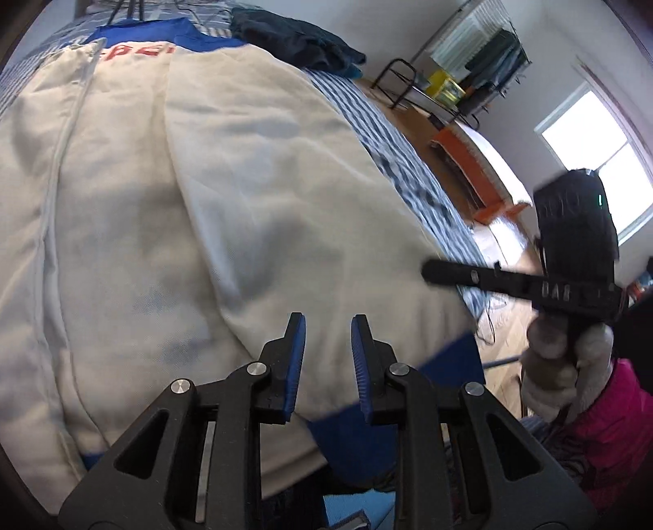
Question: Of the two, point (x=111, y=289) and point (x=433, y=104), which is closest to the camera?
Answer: point (x=111, y=289)

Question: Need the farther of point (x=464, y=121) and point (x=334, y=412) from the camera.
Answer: point (x=464, y=121)

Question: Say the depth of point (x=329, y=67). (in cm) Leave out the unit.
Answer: 42.7

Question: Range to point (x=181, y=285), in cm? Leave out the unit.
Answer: 14.0

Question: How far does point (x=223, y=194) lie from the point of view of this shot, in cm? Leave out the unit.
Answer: 16.9

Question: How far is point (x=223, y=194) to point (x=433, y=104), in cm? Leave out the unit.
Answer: 242.1

